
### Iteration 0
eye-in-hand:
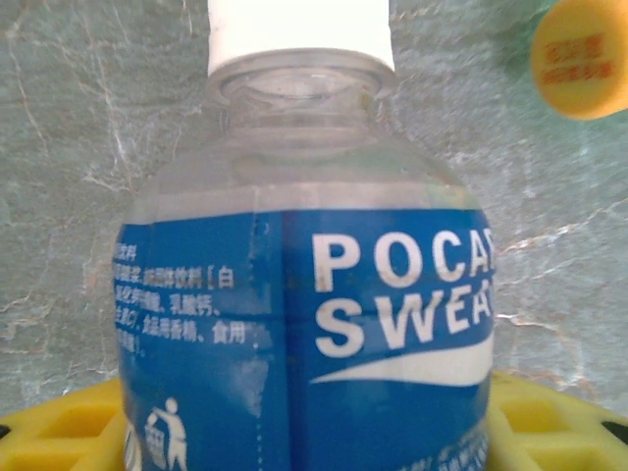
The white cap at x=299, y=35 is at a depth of 6.6 centimetres.
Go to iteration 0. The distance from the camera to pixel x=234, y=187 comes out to 5.6 centimetres.

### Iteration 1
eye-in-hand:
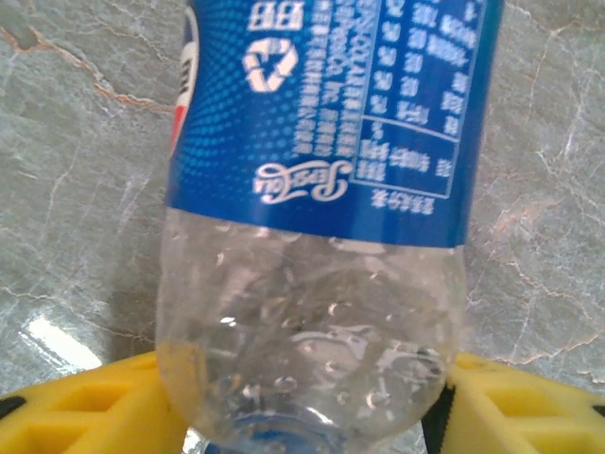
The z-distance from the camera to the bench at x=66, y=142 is 9.1 centimetres.
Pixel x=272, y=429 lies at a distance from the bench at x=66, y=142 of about 8.2 centimetres.
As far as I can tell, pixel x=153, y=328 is 9.7 centimetres from the camera.

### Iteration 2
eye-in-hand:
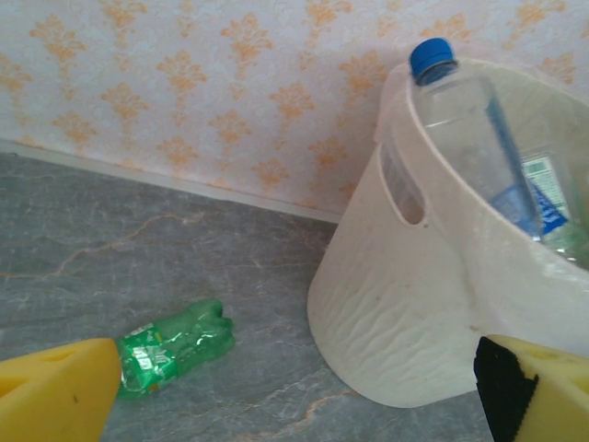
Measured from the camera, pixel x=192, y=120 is 49.4 centimetres away.
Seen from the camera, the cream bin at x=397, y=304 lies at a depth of 28.8 centimetres.
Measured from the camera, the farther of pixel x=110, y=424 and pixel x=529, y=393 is pixel x=110, y=424.
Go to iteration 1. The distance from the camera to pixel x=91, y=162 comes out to 9.2 centimetres.
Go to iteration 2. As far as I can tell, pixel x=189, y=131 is 50.7 centimetres from the camera.

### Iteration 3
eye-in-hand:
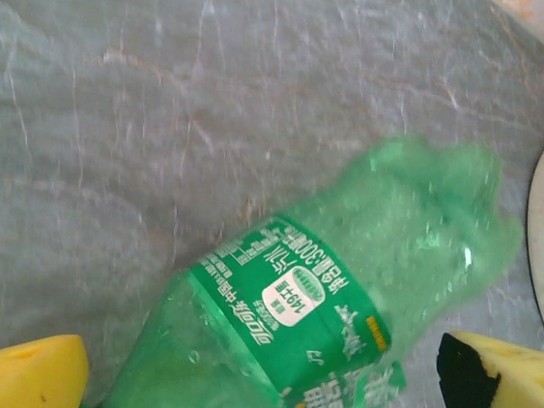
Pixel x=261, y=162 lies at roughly 16.4 centimetres from the camera.
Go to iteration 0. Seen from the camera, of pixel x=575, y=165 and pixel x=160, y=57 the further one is pixel x=575, y=165.

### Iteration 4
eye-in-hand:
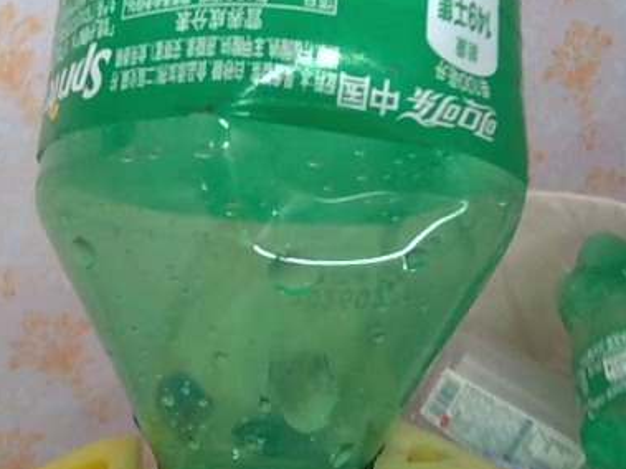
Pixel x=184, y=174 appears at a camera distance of 6.1 centimetres.
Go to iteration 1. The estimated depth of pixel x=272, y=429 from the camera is 6.2 centimetres.
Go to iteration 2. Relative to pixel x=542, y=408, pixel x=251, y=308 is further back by 37.9 centimetres.
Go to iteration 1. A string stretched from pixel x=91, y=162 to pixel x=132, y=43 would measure 3.2 centimetres.
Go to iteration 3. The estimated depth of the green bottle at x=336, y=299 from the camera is 9.4 centimetres.
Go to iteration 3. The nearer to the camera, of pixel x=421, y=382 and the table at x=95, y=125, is the table at x=95, y=125.
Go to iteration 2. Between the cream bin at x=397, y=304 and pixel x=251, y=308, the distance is 21.2 centimetres.
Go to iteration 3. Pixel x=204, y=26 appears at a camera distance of 16.6 centimetres.
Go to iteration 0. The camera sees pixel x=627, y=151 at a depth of 13.1 centimetres.
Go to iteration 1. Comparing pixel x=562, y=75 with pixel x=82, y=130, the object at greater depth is pixel x=562, y=75.
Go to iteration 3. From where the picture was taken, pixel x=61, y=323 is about 11.7 centimetres away.
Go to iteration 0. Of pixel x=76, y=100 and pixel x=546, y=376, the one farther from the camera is pixel x=546, y=376.
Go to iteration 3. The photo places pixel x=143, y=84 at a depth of 14.7 centimetres.
